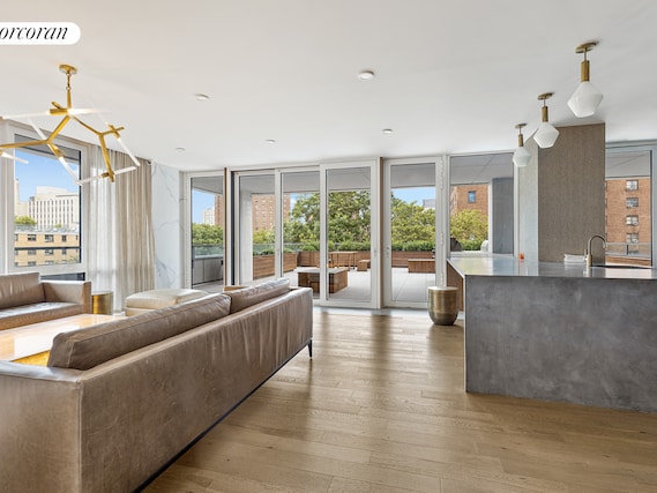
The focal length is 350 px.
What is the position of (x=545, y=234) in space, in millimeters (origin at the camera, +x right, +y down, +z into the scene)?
(2592, -138, 4207)

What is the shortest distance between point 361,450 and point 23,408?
1.50 m

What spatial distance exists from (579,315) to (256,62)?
2.97 meters

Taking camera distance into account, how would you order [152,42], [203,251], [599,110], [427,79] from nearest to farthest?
[152,42] → [427,79] → [599,110] → [203,251]

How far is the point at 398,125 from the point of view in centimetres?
412

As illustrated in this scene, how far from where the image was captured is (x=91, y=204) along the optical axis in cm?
505

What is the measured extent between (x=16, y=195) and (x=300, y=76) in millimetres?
3901

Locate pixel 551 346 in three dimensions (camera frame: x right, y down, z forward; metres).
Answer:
(1.57, 0.71, 2.49)

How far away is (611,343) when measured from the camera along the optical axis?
238 cm

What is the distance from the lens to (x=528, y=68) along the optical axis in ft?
8.99

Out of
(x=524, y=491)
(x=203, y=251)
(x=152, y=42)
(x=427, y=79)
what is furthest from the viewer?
(x=203, y=251)

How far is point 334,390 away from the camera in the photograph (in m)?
2.60

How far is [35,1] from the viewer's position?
1.94m

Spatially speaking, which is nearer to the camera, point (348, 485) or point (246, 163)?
point (348, 485)

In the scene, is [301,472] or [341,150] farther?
[341,150]

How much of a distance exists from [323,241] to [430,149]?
2264mm

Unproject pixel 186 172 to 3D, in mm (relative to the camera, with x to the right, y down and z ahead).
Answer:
(-2834, -1473, 6935)

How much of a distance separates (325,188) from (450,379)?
3911 millimetres

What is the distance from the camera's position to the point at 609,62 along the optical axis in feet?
8.69

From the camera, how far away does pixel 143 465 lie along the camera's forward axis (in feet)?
4.69

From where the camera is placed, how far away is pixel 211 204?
6.90 meters

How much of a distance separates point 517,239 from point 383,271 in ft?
6.86

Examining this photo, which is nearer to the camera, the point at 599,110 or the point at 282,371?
the point at 282,371
